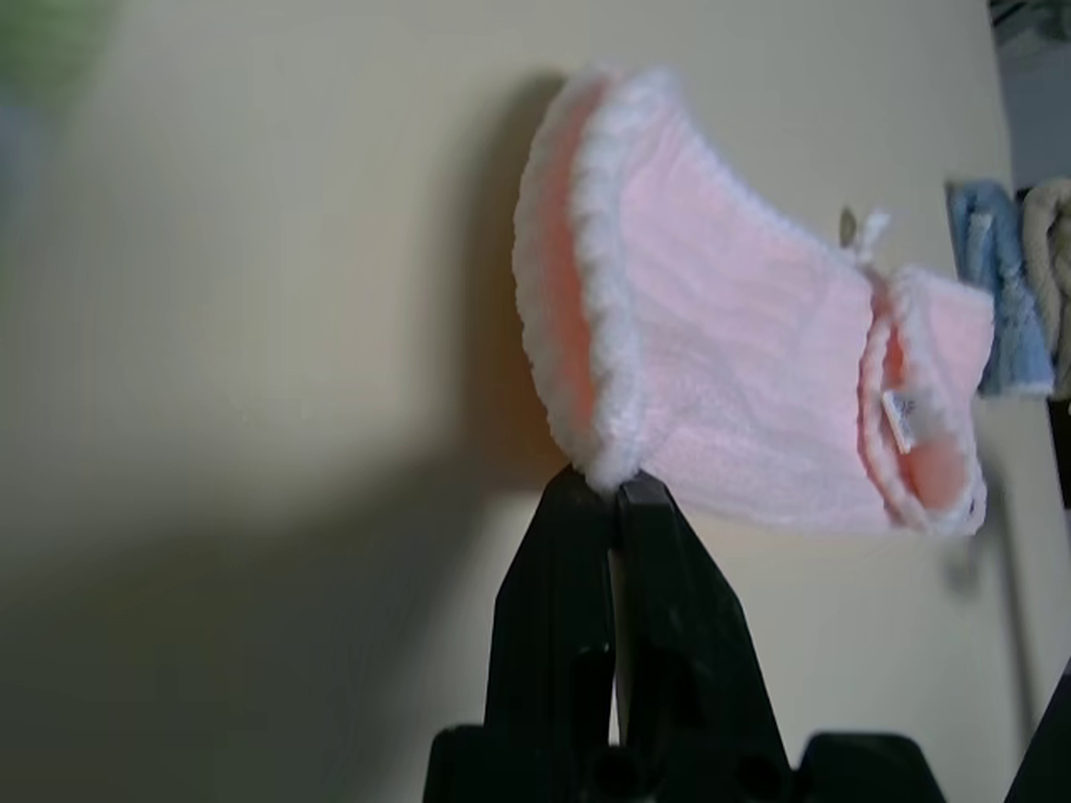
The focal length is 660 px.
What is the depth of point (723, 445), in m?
0.169
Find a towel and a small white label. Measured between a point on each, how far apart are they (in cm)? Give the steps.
Towel: pixel (983, 213), depth ≈ 48.5 cm
Small white label: pixel (912, 422), depth ≈ 26.0 cm
Offset across the image ≈ 23.6 cm
Depth offset = 48.5 − 26.0 = 22.5 cm
Total distance = √(offset across the image² + depth offset²) = √(23.6² + 22.5²) = 32.6 cm
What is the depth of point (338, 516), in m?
0.129
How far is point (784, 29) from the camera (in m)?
0.308
